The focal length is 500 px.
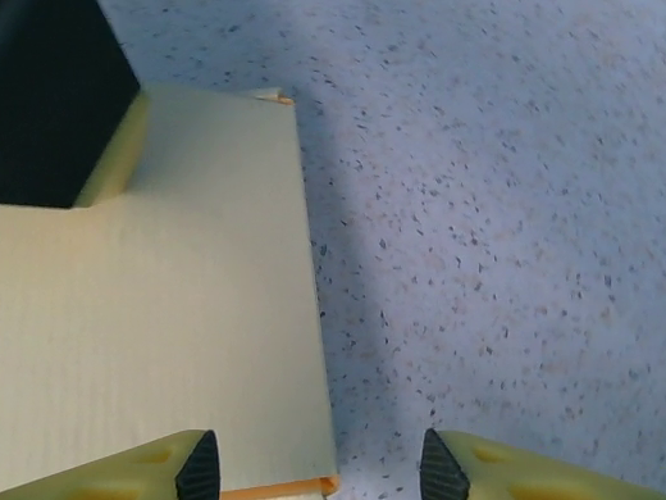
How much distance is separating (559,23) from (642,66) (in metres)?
0.047

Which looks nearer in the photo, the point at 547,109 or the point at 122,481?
the point at 122,481

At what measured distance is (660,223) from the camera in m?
0.230

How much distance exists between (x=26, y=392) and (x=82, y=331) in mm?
21

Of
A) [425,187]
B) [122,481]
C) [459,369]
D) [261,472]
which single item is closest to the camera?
[122,481]

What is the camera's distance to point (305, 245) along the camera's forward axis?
180 mm

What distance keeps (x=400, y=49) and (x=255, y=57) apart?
0.247 ft

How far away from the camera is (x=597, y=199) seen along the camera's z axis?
23.4cm

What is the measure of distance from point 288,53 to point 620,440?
0.233 metres

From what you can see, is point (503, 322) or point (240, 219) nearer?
point (240, 219)

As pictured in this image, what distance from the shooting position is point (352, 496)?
0.188 m

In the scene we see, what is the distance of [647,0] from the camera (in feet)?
0.907

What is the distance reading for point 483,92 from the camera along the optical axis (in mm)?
255

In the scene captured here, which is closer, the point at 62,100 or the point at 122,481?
the point at 122,481

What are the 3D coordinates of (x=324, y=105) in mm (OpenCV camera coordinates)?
(-4, -72, 253)

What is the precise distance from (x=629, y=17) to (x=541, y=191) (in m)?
0.119

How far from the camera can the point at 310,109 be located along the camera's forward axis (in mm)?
252

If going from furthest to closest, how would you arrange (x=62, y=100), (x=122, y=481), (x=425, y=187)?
1. (x=425, y=187)
2. (x=62, y=100)
3. (x=122, y=481)

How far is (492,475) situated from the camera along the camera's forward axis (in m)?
0.070

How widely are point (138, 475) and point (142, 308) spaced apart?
86mm

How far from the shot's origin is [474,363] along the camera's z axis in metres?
0.207

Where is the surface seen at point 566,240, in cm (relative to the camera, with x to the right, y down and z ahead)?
(10.4, -0.4, 22.7)

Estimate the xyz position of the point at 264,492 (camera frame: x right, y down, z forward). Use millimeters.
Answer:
(-21, 73, 147)
